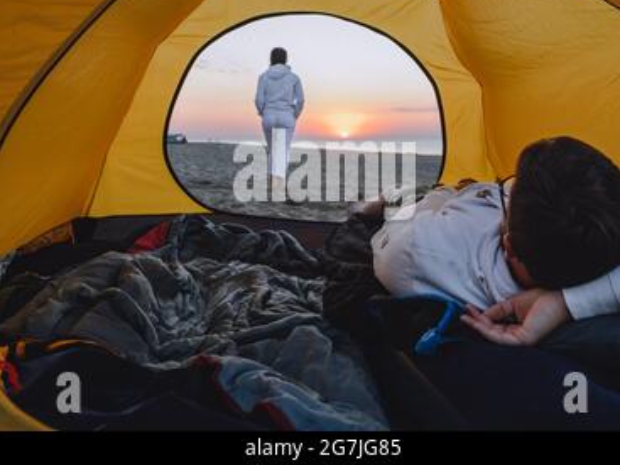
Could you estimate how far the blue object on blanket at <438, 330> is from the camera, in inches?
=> About 69.1 inches
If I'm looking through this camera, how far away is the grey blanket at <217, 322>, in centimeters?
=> About 201.2 centimeters
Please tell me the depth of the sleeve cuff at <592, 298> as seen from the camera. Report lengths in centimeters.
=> About 172.4 centimeters
